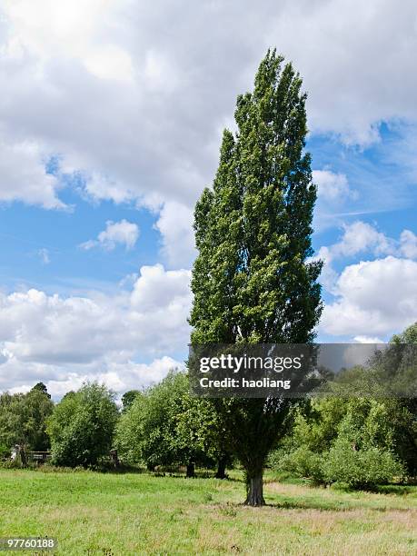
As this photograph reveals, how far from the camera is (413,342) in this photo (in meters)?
44.5

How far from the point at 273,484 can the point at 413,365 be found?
51.3ft

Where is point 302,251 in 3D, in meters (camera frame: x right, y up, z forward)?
(4.85, 1.38, 26.19)

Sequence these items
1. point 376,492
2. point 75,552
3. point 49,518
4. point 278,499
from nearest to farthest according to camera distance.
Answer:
1. point 75,552
2. point 49,518
3. point 278,499
4. point 376,492

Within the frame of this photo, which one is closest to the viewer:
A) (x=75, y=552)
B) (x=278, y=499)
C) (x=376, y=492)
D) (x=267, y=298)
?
(x=75, y=552)

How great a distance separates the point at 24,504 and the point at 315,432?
31532 millimetres

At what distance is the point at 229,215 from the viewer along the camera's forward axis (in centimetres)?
2603

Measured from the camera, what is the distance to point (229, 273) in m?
25.3

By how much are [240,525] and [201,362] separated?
8.99 meters

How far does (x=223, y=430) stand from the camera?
80.6ft

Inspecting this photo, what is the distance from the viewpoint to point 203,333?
80.9ft

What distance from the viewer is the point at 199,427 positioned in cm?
2533

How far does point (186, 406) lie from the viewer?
25.9m

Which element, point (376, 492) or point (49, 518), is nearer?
point (49, 518)

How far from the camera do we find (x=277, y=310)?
2500 cm

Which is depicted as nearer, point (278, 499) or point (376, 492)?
point (278, 499)

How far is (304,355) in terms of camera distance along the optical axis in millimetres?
25547

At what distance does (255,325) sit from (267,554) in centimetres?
1277

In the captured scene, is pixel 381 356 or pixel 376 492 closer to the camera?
pixel 376 492

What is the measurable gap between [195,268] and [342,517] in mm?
13200

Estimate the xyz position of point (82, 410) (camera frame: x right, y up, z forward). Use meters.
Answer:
(-12.35, -12.93, 49.91)

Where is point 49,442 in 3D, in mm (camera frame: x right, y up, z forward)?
(-19431, -20153, 62375)

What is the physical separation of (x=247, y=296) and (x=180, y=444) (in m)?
24.7
